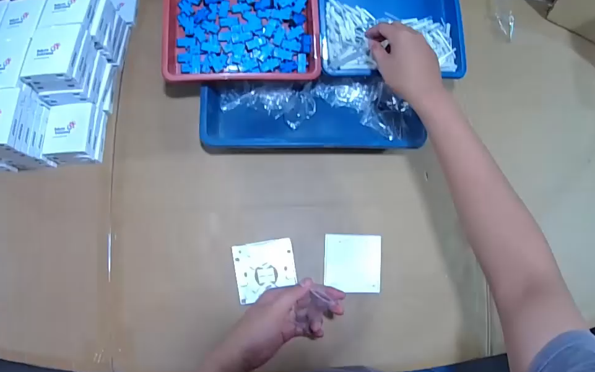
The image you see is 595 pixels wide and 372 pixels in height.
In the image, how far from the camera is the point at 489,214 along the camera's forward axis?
0.368 metres

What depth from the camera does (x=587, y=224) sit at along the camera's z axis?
23.13 inches

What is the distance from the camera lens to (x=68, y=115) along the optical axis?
52.8 cm

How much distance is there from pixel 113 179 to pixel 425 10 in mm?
594

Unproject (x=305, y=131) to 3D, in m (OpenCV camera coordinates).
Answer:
(0.013, -0.086, 0.596)

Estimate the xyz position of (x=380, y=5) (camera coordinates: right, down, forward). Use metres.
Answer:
(0.141, -0.299, 0.575)

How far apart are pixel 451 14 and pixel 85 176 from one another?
2.198 ft

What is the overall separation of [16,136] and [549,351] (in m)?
0.680

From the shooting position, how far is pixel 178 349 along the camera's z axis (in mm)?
514

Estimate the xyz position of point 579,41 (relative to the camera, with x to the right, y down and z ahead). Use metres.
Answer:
(0.694, -0.358, 0.695)

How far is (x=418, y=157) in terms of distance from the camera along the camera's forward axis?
0.605 metres

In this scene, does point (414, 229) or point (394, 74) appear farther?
point (414, 229)

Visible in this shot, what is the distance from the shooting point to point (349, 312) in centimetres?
53.8

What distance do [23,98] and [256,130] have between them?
1.202ft

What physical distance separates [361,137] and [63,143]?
1.557 ft

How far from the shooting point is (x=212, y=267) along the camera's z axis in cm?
54.7

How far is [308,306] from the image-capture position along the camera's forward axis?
1.618 feet

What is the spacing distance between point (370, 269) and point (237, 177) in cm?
24.7

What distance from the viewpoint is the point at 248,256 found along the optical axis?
552 millimetres
